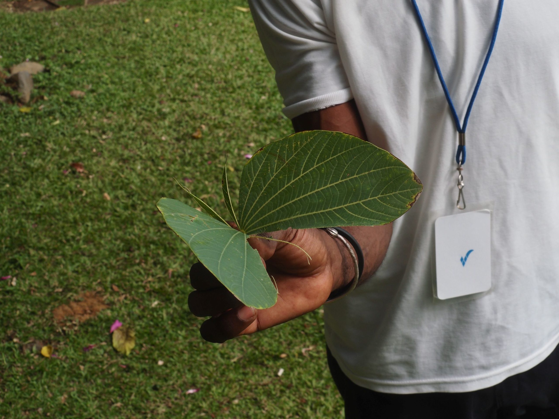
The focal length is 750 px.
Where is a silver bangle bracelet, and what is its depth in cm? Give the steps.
Pixel: (355, 265)
Edge pixels: (336, 230), (347, 293)
Span in the image = √((347 − 336)² + (293 − 230)²) = 64 px
Real span ≈ 6.5 cm
Distance from the camera = focal length × real span / span in the image = 750 × 6.5 / 64 = 76.2 cm
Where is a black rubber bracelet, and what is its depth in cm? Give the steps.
Pixel: (355, 247)
Edge pixels: (339, 227), (362, 274)
Span in the image = √((362 − 339)² + (274 − 227)²) = 52 px
Real span ≈ 5.4 cm
Distance from the camera = focal length × real span / span in the image = 750 × 5.4 / 52 = 77.9 cm
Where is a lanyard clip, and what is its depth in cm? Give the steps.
Pixel: (460, 189)
Edge pixels: (459, 162), (461, 209)
Span in the image = √((461 − 459)² + (209 − 162)²) = 47 px
Real span ≈ 5.0 cm
Distance from the camera = focal length × real span / span in the image = 750 × 5.0 / 47 = 79.8 cm
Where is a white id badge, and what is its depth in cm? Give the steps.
Pixel: (463, 254)
Edge pixels: (458, 295), (467, 213)
Span in the image = √((467 − 458)² + (295 − 213)²) = 82 px
Real span ≈ 9.3 cm
Distance from the camera = focal length × real span / span in the image = 750 × 9.3 / 82 = 85.1 cm
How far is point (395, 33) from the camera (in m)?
0.781
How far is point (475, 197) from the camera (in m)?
0.828
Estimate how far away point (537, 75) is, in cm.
78.5
